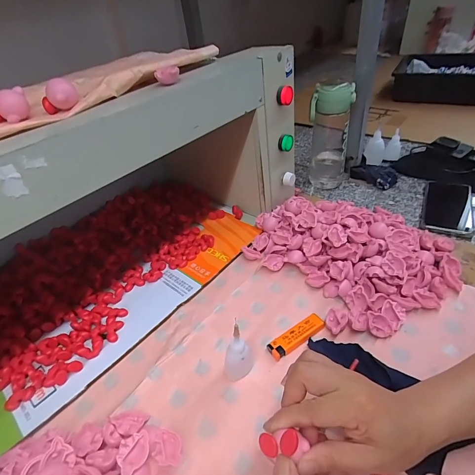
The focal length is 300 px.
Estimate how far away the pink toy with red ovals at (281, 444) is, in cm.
23.1
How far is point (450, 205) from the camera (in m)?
0.56
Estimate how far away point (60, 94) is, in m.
0.29
